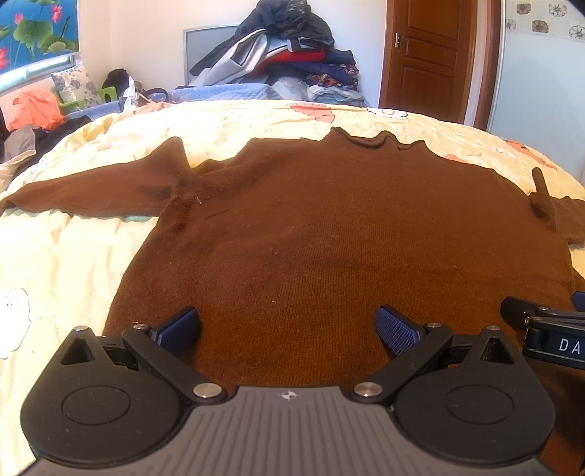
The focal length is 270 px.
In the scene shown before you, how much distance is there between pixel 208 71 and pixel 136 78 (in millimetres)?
1236

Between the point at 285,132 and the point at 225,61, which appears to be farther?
the point at 225,61

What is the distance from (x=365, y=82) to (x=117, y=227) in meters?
2.576

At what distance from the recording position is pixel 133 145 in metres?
0.372

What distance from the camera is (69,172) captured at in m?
0.306

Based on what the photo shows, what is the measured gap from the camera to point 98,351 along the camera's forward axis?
0.067 meters

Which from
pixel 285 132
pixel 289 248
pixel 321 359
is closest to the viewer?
pixel 321 359

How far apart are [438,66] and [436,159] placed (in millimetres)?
2552

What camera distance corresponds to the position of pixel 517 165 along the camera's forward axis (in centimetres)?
39.6

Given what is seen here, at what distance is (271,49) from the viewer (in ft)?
5.187

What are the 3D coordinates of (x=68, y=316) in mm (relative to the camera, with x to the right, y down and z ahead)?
(-152, 48, 138)

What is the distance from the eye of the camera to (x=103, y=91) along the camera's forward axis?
1.872 meters

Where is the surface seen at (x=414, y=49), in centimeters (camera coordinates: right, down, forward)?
(115.7, -181.6, 186.8)

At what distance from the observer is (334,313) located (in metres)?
0.149

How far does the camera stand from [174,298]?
0.151 meters

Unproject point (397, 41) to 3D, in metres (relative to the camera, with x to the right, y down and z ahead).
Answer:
(0.981, -1.857, 1.850)

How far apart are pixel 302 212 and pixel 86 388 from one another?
0.198 meters

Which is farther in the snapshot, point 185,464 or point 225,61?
point 225,61

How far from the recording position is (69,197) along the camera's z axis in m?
0.240

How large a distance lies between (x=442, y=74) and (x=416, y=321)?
2.867 meters

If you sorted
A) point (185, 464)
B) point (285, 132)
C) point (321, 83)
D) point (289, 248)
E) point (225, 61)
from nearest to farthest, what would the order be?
point (185, 464) < point (289, 248) < point (285, 132) < point (225, 61) < point (321, 83)

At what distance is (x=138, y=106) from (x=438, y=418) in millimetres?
870

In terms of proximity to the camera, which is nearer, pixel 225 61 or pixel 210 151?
pixel 210 151
